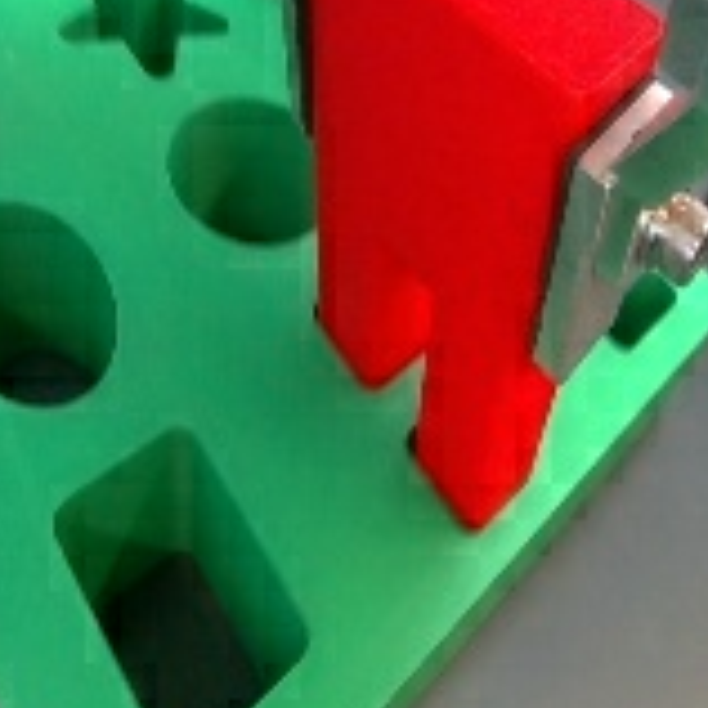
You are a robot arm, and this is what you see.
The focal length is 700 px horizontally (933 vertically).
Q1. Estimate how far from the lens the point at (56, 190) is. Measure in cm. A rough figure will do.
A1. 20 centimeters.

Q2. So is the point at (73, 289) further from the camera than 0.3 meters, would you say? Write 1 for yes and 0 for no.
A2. 0

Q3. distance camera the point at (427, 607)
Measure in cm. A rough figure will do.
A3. 16 centimeters.

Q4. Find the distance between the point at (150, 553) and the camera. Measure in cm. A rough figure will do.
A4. 20 centimeters.

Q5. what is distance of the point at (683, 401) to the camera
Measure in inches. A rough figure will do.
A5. 11 inches.

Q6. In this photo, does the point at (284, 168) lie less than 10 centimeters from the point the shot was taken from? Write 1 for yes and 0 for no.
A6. 0

